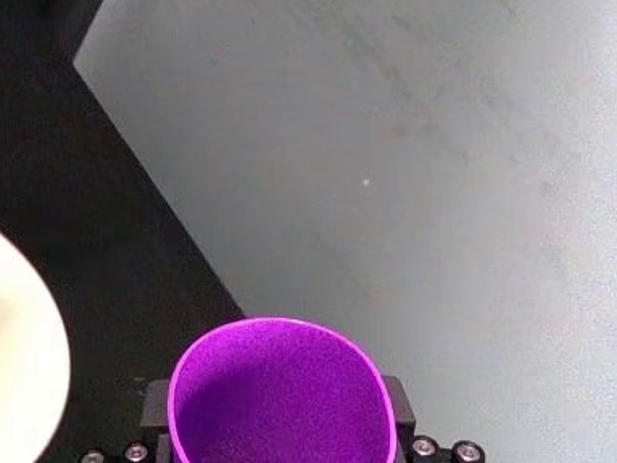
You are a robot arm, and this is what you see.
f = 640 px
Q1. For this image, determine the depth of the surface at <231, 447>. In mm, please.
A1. Close to 172 mm.

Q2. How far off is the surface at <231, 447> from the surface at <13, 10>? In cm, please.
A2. About 50.4 cm.

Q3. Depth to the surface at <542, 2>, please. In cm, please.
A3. Depth: 63.0 cm.

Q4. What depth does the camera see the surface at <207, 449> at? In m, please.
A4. That's 0.170 m.

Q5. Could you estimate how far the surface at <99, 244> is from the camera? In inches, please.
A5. I'd estimate 16.4 in.

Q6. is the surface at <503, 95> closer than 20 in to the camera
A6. no

